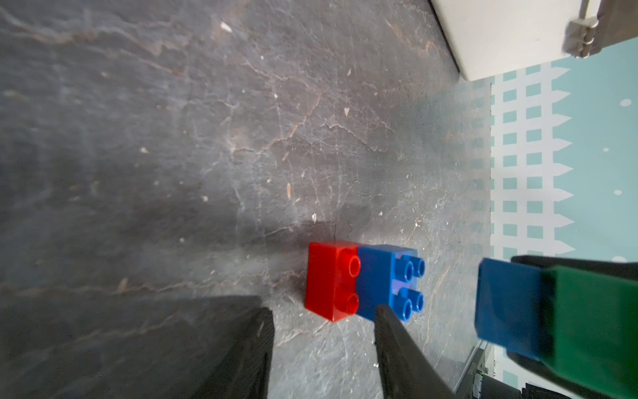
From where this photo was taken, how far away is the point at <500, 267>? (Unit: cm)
That's 9.6cm.

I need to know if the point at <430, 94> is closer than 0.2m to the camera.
no

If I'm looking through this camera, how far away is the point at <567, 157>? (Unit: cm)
It's 55.6cm away.

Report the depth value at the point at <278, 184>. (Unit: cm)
I'd say 10.3cm.

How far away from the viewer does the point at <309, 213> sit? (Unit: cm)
About 11.7cm from the camera.

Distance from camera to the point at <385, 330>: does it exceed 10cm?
no

